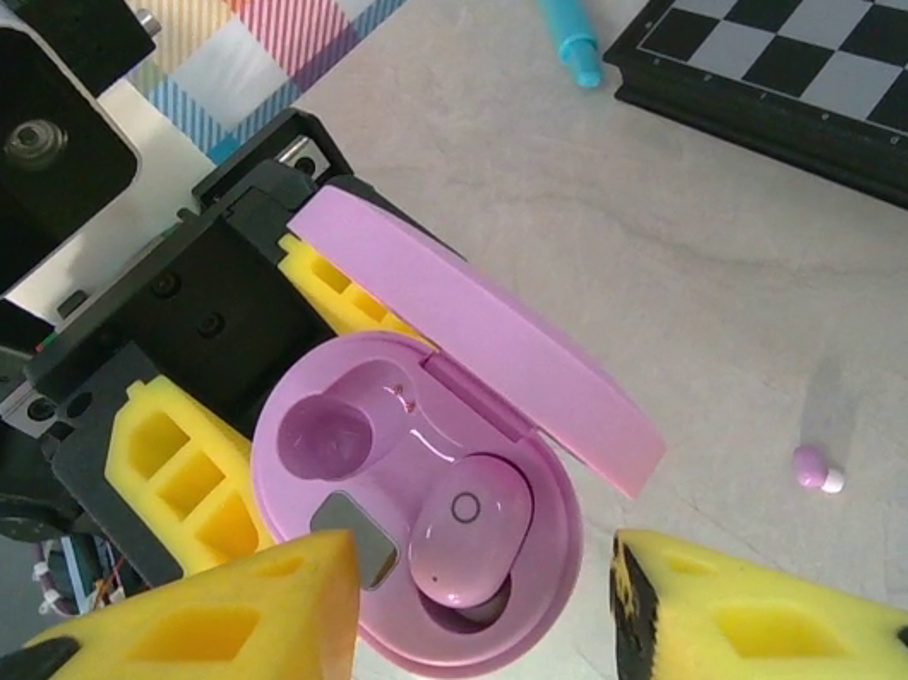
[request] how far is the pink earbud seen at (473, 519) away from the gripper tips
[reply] 6mm
